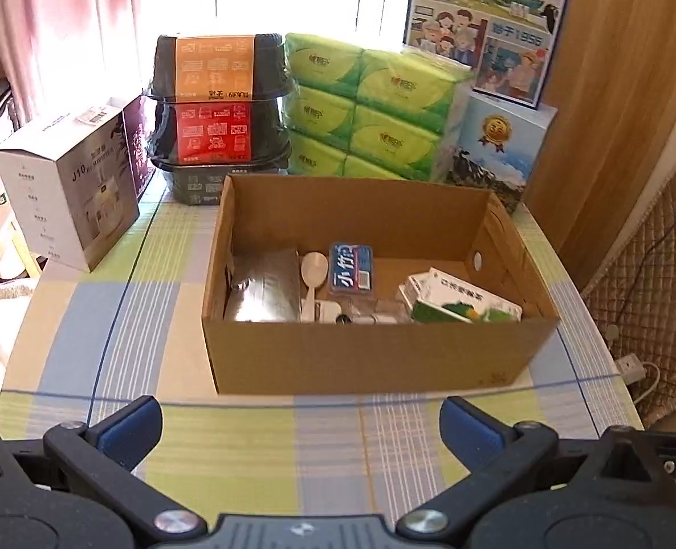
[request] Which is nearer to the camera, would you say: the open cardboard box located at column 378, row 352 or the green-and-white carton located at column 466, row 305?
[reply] open cardboard box
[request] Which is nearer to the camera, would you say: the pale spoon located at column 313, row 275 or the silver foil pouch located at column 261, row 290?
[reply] silver foil pouch
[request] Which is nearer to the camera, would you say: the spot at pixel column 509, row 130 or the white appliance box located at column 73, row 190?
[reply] white appliance box located at column 73, row 190
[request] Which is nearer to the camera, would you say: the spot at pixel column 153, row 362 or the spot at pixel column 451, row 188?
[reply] spot at pixel column 153, row 362
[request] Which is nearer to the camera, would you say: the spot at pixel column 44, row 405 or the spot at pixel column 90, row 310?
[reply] spot at pixel column 44, row 405
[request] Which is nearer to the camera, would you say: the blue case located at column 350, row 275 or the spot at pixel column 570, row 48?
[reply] blue case located at column 350, row 275
